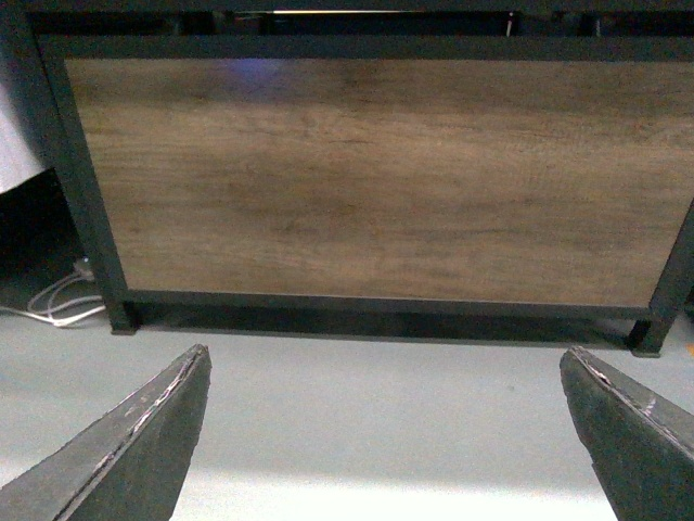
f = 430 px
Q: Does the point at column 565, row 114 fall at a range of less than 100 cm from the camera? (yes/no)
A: Yes.
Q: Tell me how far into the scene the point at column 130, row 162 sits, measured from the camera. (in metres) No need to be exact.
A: 0.67 m.
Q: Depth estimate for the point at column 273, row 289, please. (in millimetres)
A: 791 mm.
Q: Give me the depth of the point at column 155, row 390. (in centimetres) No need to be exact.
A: 8 cm.
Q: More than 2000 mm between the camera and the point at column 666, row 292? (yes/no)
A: No.
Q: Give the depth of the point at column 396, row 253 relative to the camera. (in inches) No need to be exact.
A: 29 in.
